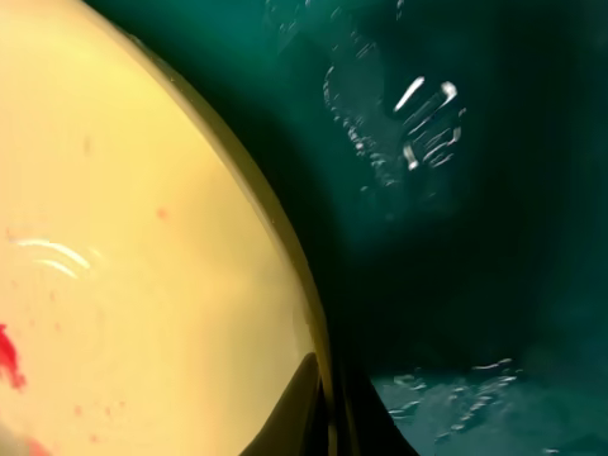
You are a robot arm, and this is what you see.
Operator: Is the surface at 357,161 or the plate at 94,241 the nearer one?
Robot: the surface at 357,161
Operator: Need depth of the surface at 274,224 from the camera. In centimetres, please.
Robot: 9.4 cm
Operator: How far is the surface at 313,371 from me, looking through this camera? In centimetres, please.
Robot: 8.2 cm
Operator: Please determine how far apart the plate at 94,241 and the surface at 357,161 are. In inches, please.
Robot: 3.2 in
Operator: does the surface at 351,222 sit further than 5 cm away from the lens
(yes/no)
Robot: yes
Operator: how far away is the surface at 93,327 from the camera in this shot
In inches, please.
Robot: 5.2 in
